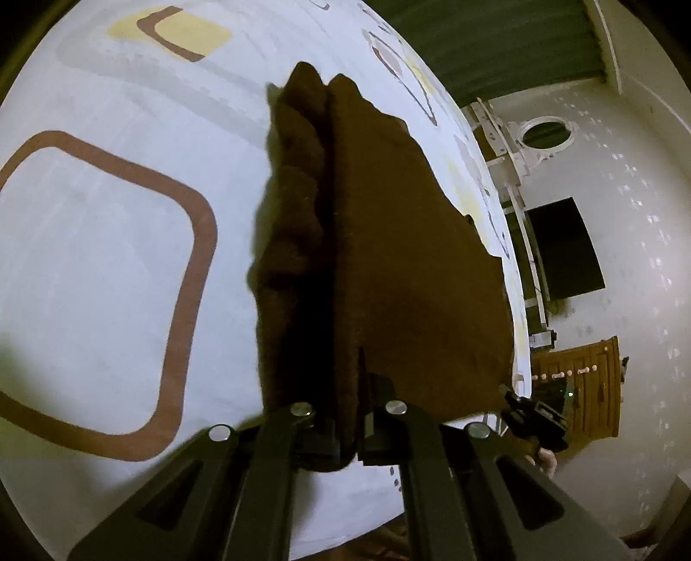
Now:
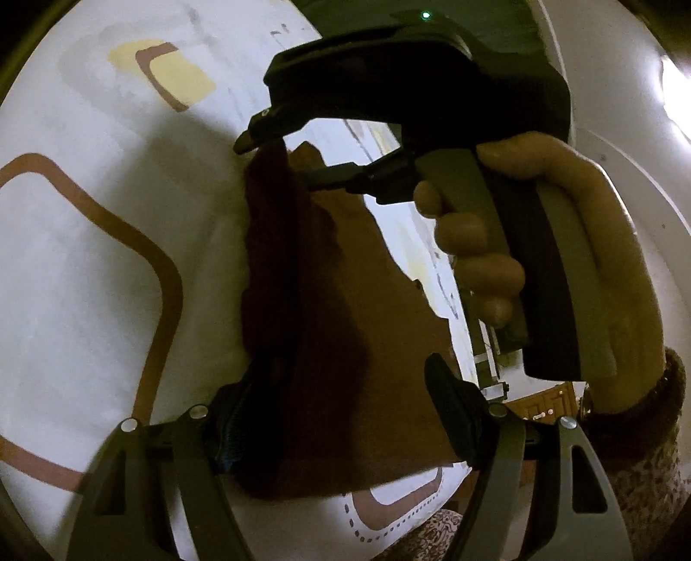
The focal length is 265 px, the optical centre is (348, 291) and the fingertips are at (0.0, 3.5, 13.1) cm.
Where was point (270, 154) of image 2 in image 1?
[299, 85]
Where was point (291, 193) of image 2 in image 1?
[327, 121]
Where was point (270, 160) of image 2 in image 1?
[303, 90]
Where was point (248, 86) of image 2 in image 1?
[268, 30]
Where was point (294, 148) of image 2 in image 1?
[328, 81]
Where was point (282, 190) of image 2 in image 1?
[315, 119]
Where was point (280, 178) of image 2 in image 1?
[316, 107]
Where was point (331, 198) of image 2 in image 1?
[373, 126]
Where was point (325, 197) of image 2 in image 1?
[365, 124]
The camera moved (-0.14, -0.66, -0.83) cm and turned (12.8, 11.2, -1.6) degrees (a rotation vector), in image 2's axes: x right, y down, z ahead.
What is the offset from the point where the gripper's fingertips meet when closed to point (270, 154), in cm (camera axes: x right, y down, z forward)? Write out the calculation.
Same point in image 1: (299, 85)
Lens distortion: too large to triangulate
Depth ~ 14.0 cm
Right of the camera ~ -4.7 cm
Down from the camera ~ -8.3 cm
Offset = (right, down, depth) - fingertips = (-4.7, -8.3, 14.0) - (0.0, 3.5, 13.1) = (-4.7, -11.8, 0.9) cm
Between the fingers? no
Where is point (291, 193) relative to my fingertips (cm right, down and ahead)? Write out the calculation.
Same point in image 1: (327, 121)
Lens distortion: too large to triangulate
Depth ~ 14.2 cm
Right of the camera ~ -3.3 cm
Down from the camera ~ -5.6 cm
Offset = (right, down, depth) - fingertips = (-3.3, -5.6, 14.2) - (0.0, 3.5, 13.1) = (-3.3, -9.1, 1.1) cm
Between the fingers? no
